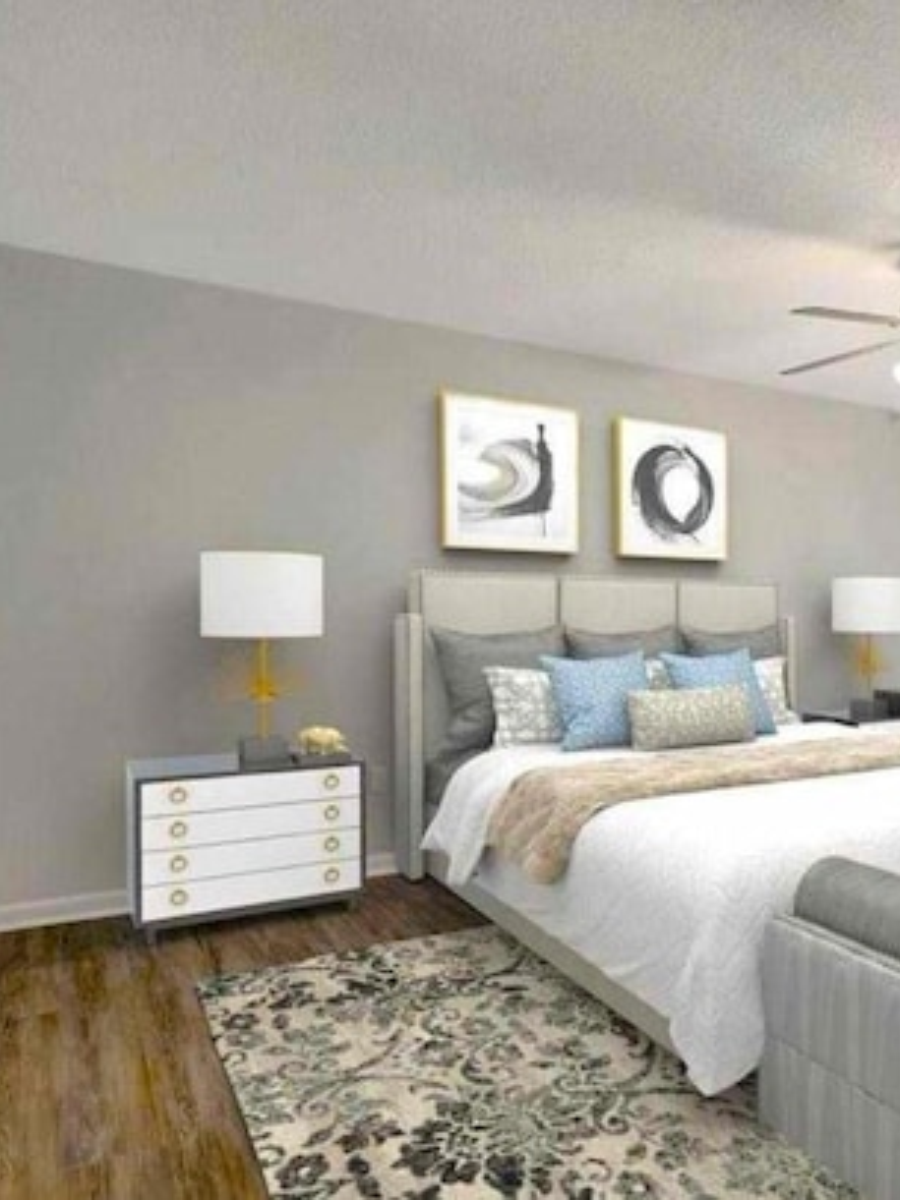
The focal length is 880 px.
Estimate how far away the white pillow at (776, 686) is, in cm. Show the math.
Edge pixels: (768, 656), (784, 725)
True size ≈ 34.2 cm
Apparent size = sqrt((784 - 768)^2 + (725 - 656)^2) = 71 px
Depth = focal length * true size / apparent size = 880 * 34.2 / 71 = 423.9 cm
